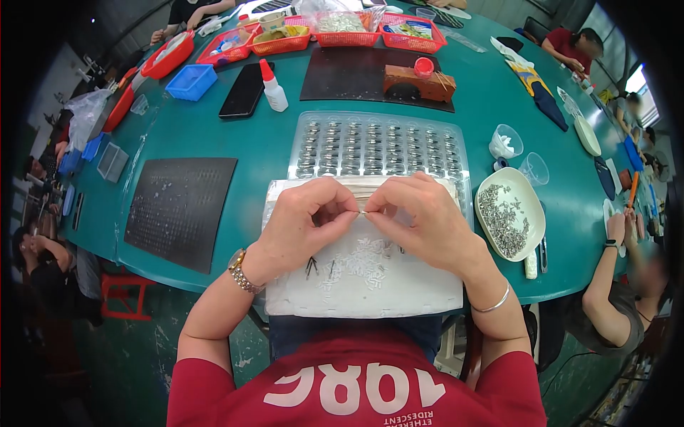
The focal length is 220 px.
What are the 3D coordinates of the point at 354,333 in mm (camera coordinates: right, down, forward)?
(14, 185, 362)

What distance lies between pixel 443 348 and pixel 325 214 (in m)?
0.91

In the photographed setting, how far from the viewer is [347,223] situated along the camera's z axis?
24.0cm

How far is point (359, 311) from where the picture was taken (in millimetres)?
252

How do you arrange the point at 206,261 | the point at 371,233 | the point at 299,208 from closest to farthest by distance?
the point at 299,208 < the point at 371,233 < the point at 206,261

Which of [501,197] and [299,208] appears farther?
[501,197]

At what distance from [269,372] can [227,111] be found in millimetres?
471

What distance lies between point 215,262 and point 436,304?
0.33m

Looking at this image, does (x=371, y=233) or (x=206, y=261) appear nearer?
(x=371, y=233)

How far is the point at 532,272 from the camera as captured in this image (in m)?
0.27

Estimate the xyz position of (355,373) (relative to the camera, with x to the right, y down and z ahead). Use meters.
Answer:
(0.012, 0.184, 0.237)

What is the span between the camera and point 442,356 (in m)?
0.83

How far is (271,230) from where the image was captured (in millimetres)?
218

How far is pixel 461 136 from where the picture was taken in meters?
0.30

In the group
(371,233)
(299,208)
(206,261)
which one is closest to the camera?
(299,208)

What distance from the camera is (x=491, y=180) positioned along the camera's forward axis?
309 millimetres

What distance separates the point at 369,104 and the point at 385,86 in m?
0.05

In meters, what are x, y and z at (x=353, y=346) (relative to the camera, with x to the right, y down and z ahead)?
(0.012, 0.189, 0.320)

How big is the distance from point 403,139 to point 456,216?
16.2 centimetres

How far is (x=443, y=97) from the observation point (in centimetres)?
34.2

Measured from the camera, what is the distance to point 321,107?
1.157 ft

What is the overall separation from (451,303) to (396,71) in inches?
15.22
